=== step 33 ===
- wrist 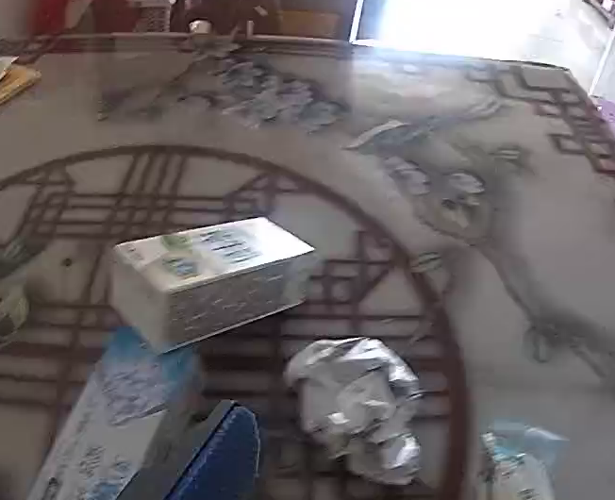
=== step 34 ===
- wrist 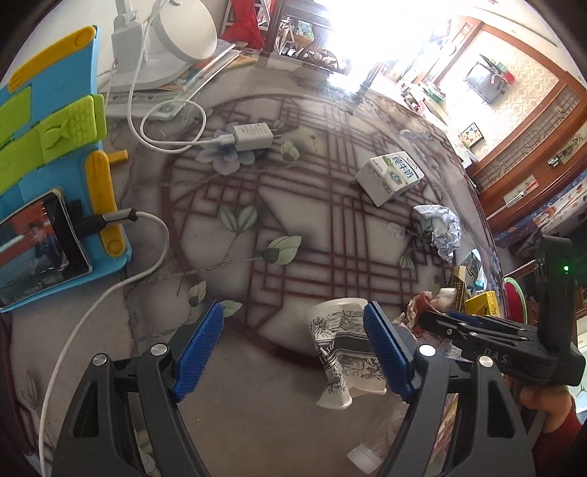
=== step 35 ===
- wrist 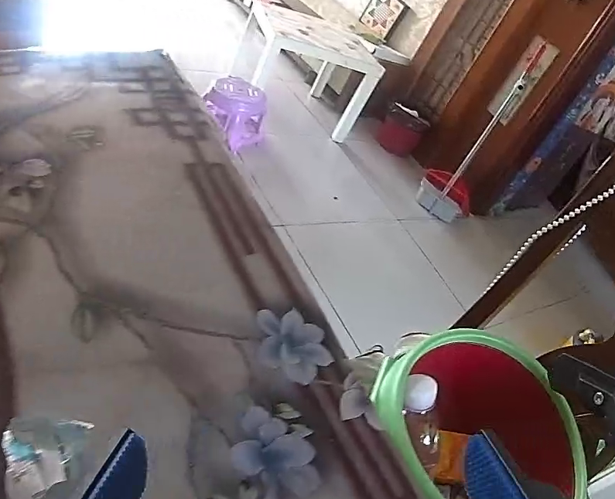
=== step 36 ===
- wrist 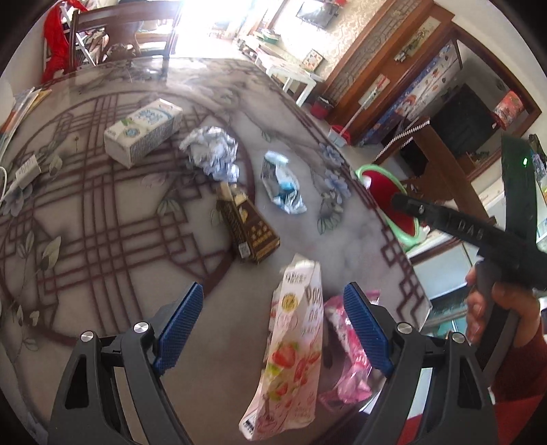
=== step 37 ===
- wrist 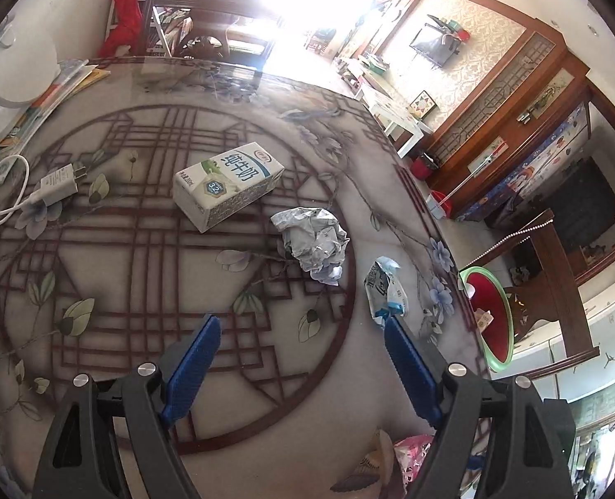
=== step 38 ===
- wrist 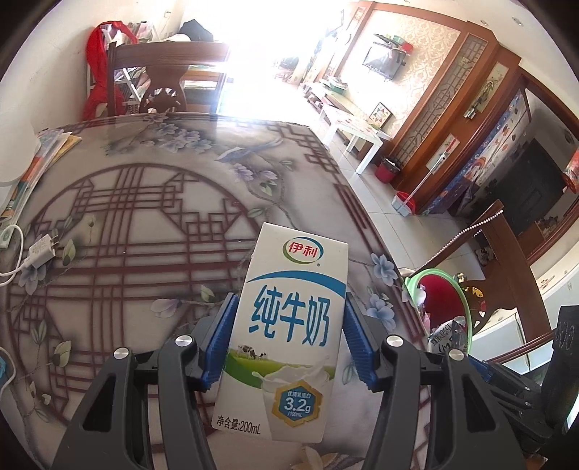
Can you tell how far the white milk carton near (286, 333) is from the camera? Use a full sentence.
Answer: The camera sees the white milk carton near (286, 333) at a depth of 92 mm.
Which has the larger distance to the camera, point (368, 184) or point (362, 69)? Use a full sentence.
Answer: Measured from the camera, the farther of point (368, 184) and point (362, 69) is point (362, 69).
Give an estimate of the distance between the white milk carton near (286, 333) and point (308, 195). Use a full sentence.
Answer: The Euclidean distance from the white milk carton near (286, 333) to point (308, 195) measures 346 mm.
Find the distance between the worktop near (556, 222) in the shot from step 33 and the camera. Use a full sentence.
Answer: The camera is separated from the worktop near (556, 222) in the shot from step 33 by 446 mm.
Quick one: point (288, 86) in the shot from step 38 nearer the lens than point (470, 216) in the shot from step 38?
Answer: No
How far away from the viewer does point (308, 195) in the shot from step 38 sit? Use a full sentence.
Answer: The camera sees point (308, 195) in the shot from step 38 at a depth of 411 mm.
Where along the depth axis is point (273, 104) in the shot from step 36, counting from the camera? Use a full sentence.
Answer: Looking through the camera, point (273, 104) in the shot from step 36 is about 430 mm away.
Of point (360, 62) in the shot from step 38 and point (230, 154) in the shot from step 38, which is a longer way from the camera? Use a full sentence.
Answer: Of point (360, 62) in the shot from step 38 and point (230, 154) in the shot from step 38, the more distant from the viewpoint is point (360, 62) in the shot from step 38.
